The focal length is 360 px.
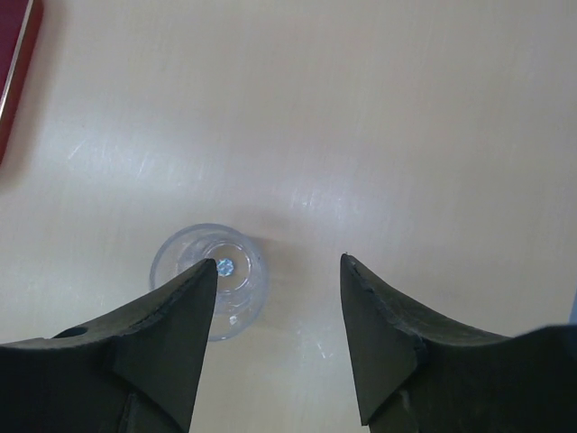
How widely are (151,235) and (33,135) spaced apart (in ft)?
0.376

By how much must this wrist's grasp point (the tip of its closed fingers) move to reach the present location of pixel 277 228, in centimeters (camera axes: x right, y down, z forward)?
(-0.4, -1.2, 11.5)

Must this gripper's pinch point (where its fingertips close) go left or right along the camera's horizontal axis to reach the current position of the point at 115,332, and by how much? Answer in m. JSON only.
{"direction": "left", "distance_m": 0.030}

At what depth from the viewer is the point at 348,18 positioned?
0.884 feet

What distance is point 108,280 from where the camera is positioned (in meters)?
0.260

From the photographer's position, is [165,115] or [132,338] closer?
[132,338]

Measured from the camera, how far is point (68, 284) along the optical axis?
259 millimetres

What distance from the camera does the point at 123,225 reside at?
0.261 meters

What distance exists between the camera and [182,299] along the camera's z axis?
10.1cm

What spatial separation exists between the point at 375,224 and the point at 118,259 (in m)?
0.192

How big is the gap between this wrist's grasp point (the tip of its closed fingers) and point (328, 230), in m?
0.121

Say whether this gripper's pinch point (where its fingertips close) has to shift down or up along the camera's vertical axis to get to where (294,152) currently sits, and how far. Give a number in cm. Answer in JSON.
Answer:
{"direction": "up", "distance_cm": 6.9}

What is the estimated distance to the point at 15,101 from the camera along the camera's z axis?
0.836 ft

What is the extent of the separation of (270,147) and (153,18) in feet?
0.432

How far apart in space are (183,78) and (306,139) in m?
0.103

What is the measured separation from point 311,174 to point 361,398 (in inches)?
7.11

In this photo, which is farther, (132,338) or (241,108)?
(241,108)

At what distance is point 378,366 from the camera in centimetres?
8.6

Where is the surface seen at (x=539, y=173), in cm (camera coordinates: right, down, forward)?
(19.1, -3.5, 27.0)

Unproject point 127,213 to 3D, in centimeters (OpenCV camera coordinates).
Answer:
(-12.0, -0.4, 26.2)

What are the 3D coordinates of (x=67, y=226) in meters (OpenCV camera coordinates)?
(-0.164, 0.006, 0.260)

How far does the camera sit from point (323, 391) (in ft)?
0.861

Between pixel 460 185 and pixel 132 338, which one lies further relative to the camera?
pixel 460 185

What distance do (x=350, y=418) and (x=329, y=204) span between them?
0.523 feet

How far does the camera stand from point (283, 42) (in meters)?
0.268
